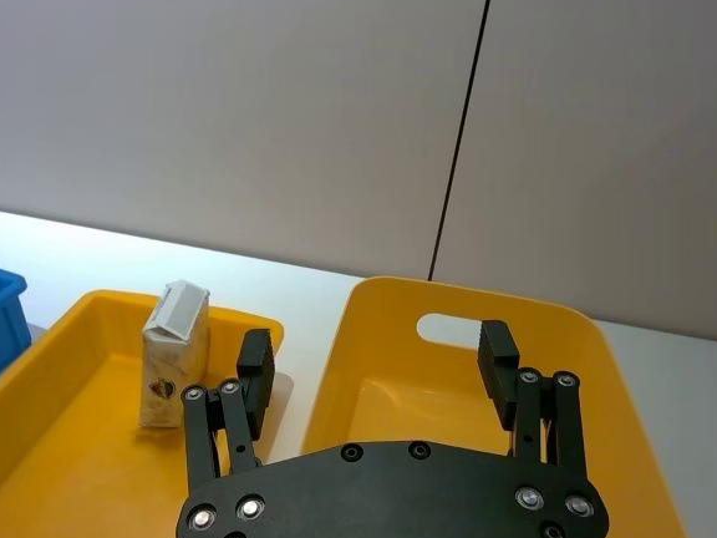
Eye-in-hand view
Q: The carton at pixel (171, 356) and pixel (57, 201): which one is nearer to the camera?
A) the carton at pixel (171, 356)
B) pixel (57, 201)
A: A
Q: Pixel (86, 477) and pixel (86, 369): which one is nearer to the camera?
A) pixel (86, 369)
B) pixel (86, 477)
A: B
Q: Pixel (708, 172) and pixel (47, 377): which one is nearer to the camera?
A) pixel (708, 172)
B) pixel (47, 377)
A: B
Q: Pixel (655, 101) and pixel (8, 166): which one is nearer to the camera?
A) pixel (8, 166)
B) pixel (655, 101)
A: B
Q: I'd like to know the distance between pixel (57, 201) and the carton at pixel (171, 356).
A) 42cm
B) 66cm
A: A
Q: Determine the distance from pixel (655, 101) to pixel (708, 172).
A) 6cm
B) 9cm
A: B
